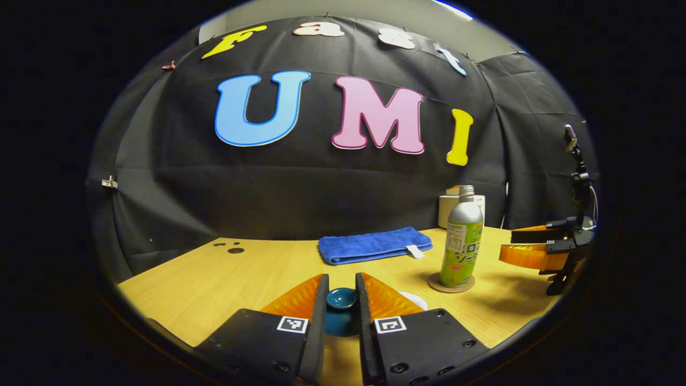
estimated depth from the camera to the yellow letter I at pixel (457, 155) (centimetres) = 64.9
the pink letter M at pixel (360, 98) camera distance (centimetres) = 50.9
